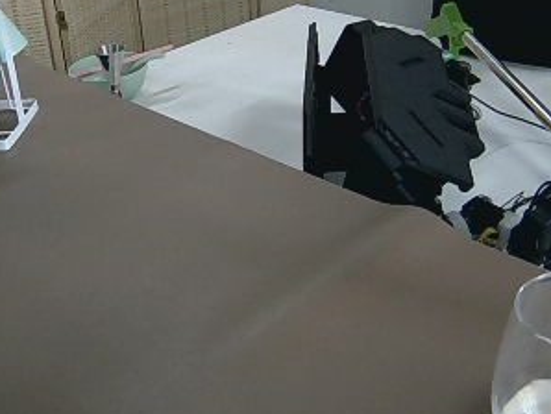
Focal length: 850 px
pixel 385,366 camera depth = 66.3 cm
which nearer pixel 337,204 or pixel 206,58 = pixel 337,204
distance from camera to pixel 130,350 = 69.3 cm
